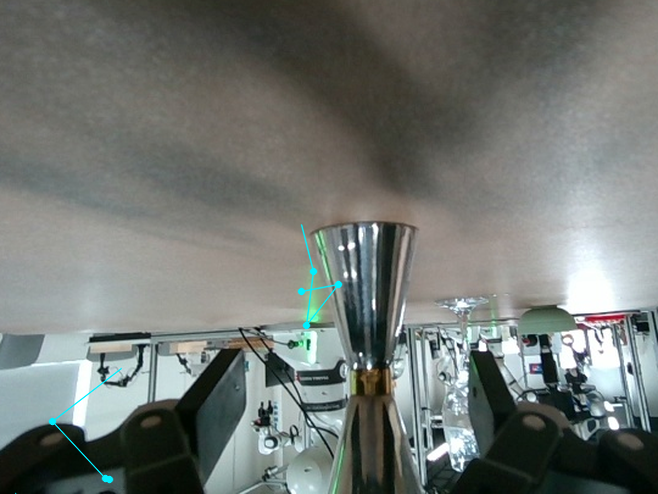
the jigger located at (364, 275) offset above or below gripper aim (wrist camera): Up: 0.04 meters
